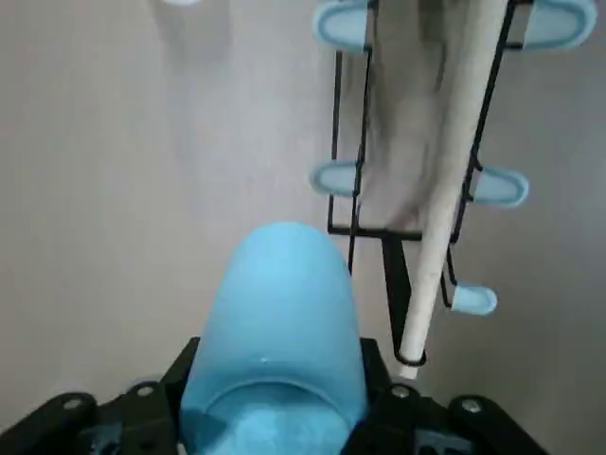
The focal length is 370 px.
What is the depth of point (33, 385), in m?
0.572
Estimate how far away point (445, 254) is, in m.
0.191
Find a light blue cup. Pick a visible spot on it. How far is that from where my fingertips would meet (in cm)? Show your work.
Where the fingertips would meet: pixel (285, 352), depth ≈ 15.6 cm
Light blue cup: pixel (276, 386), depth ≈ 9.8 cm
Forward = object depth - fingertip depth = 9.8 - 15.6 = -5.8 cm
Right of the fingertips ≈ 0.1 cm
Down from the fingertips ≈ -1.0 cm
Straight-line distance = sqrt(forward^2 + right^2 + down^2) = sqrt((-5.8)^2 + 0.1^2 + (-1.0)^2) = 5.9 cm
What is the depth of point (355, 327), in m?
0.133
